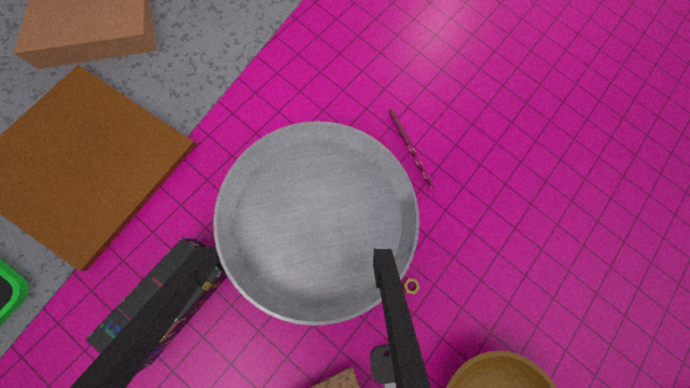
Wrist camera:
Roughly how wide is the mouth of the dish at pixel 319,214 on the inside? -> 4.9 inches.
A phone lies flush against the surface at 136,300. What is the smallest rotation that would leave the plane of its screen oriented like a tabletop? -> 0 degrees.
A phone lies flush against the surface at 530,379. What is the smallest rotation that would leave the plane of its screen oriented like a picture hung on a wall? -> 42 degrees.
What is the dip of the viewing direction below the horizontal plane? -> 77 degrees.
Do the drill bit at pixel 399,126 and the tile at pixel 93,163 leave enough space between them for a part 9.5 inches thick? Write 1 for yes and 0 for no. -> 0
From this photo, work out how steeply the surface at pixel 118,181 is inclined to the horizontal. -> 0 degrees.
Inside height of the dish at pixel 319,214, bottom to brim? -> 0.7 inches.
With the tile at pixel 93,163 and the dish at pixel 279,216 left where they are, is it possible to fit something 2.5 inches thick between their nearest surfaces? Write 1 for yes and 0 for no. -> 0
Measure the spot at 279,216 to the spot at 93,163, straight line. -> 5.1 inches.
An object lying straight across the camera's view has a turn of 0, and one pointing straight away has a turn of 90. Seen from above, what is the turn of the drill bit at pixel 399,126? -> 65 degrees.
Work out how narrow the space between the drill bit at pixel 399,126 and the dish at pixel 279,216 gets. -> 0.9 inches.
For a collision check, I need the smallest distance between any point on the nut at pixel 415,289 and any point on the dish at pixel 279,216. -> 0.4 inches.
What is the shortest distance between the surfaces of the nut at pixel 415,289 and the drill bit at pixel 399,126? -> 2.6 inches.
